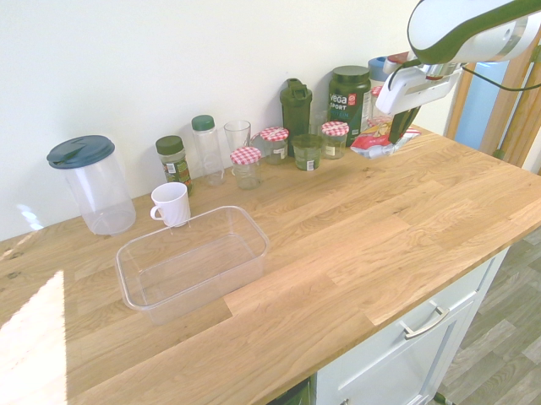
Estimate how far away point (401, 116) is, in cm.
68.8
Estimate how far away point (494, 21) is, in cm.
38.2
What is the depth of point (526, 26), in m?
0.451
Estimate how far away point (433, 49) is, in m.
0.455
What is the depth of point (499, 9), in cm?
37.1
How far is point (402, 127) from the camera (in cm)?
70.2
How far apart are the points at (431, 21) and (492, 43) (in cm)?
9.3
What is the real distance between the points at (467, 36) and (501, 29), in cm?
6.8
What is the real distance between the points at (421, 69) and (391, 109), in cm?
8.2
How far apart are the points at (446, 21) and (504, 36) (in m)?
0.095
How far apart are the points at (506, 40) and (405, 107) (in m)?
0.195
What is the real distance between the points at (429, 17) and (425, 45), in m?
0.034
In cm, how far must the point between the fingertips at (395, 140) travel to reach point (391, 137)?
1.1
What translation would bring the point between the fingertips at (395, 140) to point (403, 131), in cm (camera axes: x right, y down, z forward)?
0.7, -1.4, -3.0
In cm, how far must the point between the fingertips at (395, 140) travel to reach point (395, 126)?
3.9
